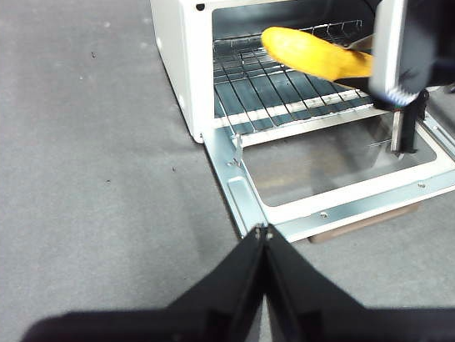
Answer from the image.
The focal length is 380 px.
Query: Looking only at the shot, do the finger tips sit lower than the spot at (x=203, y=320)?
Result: no
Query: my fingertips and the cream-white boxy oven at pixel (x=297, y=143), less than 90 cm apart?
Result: yes
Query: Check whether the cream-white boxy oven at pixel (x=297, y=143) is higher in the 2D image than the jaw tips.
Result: yes
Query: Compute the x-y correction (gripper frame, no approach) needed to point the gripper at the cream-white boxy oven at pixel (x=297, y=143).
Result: 4.3 cm to the right / 8.2 cm down
